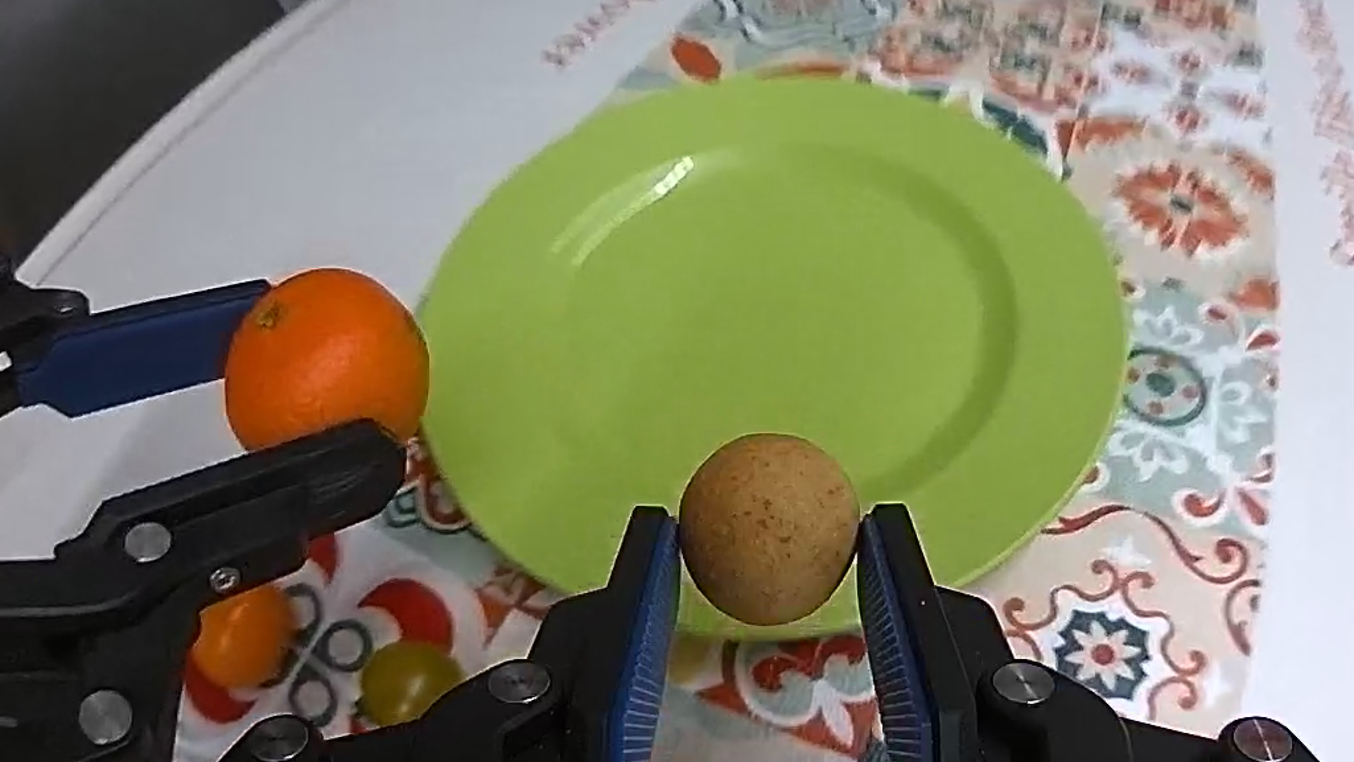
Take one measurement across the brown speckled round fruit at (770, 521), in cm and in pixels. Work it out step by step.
Physical size ≈ 3.0 cm
Endpoints: (770, 433), (770, 626)
Apparent size = 626 - 433 = 193 px
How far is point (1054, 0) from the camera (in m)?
0.40
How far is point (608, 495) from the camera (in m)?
0.21
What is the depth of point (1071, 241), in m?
0.25
